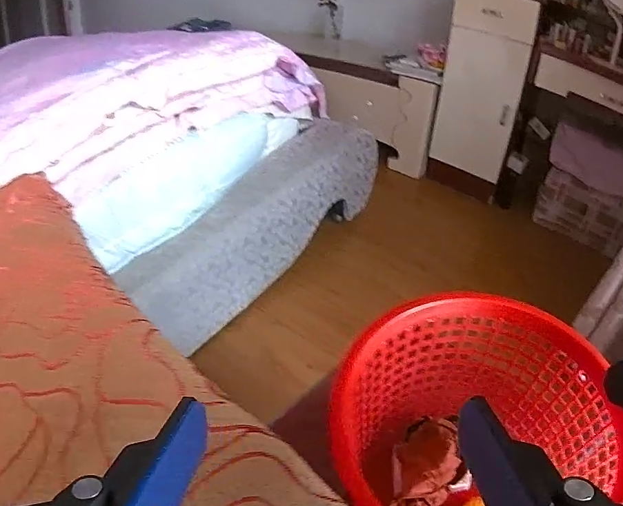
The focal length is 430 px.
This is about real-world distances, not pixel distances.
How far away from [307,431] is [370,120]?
1427mm

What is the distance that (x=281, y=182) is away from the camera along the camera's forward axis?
97.7 centimetres

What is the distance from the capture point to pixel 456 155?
1.47 meters

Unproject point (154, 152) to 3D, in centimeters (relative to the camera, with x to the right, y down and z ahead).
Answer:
(-29.8, -19.5, 75.6)

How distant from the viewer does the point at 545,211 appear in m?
1.35

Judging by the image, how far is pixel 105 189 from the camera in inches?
27.12

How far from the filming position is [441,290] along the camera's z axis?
1.10 metres

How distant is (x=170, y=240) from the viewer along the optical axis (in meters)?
0.82

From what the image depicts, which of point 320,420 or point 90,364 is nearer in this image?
point 90,364

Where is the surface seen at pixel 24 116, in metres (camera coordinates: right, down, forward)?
(-0.488, -0.246, 0.580)

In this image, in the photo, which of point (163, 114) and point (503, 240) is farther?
point (503, 240)

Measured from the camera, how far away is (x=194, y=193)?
84.5cm

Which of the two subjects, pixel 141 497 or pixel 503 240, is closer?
pixel 141 497

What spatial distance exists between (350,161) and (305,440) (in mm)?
905

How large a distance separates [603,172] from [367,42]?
1.21m

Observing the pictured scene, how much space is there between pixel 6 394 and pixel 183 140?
709 millimetres

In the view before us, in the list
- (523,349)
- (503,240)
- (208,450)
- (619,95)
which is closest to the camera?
(208,450)

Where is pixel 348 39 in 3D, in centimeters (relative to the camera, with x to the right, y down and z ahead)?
(17.0, -105.1, 189.8)

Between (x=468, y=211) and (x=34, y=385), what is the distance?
1.45 metres

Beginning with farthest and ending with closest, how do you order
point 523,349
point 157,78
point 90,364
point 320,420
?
point 157,78 → point 320,420 → point 523,349 → point 90,364

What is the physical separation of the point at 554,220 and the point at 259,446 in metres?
1.49

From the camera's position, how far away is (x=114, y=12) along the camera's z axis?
291.1 cm

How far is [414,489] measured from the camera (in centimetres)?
28.4
